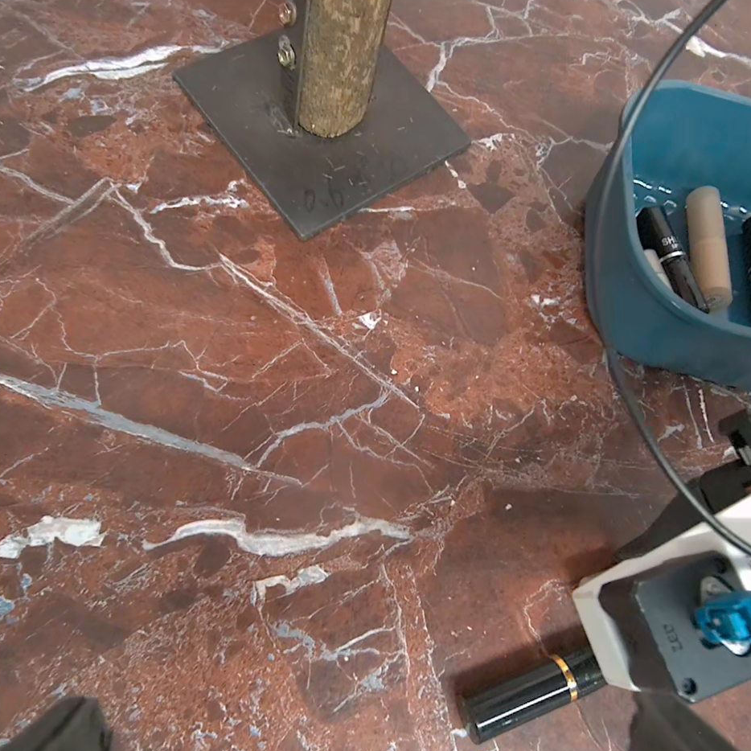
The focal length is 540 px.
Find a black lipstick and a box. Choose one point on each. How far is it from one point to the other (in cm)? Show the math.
Black lipstick: at (531, 695), depth ~ 23.7 cm
Box: at (682, 146), depth ~ 35.6 cm
Difference in the image plane ~ 31.2 cm
Depth difference = 35.6 - 23.7 = 11.9 cm
Distance = sqrt(difference in the image plane**2 + depth difference**2) = sqrt(31.2**2 + 11.9**2) = 33.4 cm
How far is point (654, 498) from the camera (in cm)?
30.1
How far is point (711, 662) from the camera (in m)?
0.193
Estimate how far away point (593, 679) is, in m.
0.243
